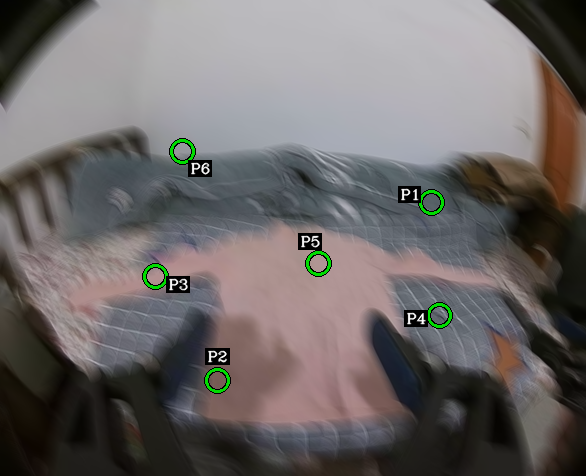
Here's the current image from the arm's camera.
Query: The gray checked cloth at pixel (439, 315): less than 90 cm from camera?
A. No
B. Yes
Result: B. Yes
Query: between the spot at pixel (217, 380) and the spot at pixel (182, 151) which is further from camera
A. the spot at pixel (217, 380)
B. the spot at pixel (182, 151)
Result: B. the spot at pixel (182, 151)
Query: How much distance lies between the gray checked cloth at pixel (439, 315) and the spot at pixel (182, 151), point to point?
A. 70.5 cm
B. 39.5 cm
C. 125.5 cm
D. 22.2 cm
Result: C. 125.5 cm
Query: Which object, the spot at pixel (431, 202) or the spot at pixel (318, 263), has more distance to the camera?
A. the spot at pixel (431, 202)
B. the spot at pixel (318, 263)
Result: A. the spot at pixel (431, 202)
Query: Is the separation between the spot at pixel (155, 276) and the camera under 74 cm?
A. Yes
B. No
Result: A. Yes
